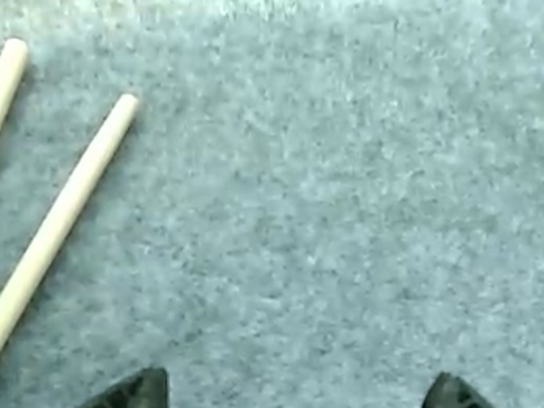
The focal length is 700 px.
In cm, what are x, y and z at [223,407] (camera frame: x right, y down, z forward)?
(-1.0, 4.4, 14.8)

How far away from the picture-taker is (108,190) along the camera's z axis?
0.16 meters

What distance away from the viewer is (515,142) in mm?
190

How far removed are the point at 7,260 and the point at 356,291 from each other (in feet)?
0.26

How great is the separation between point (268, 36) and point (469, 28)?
5.6cm

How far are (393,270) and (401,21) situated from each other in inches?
2.68

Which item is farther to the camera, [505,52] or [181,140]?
[505,52]

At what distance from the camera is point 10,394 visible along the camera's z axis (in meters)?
0.14

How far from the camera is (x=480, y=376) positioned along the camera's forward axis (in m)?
0.17

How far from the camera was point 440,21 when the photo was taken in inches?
7.73

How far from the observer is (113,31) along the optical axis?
0.17 m

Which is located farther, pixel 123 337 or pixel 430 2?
pixel 430 2

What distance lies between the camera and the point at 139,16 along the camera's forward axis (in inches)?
6.88

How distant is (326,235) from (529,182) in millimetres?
57

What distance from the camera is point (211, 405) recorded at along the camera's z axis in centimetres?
14.8

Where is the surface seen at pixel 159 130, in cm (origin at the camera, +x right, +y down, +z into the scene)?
(-2.7, -1.8, 16.6)

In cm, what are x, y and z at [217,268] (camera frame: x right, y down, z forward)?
(-1.2, 1.5, 15.8)

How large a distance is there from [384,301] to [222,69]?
6.9 cm

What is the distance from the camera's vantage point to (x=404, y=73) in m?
0.19

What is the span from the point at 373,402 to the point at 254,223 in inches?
1.92

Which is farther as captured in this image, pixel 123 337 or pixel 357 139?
pixel 357 139
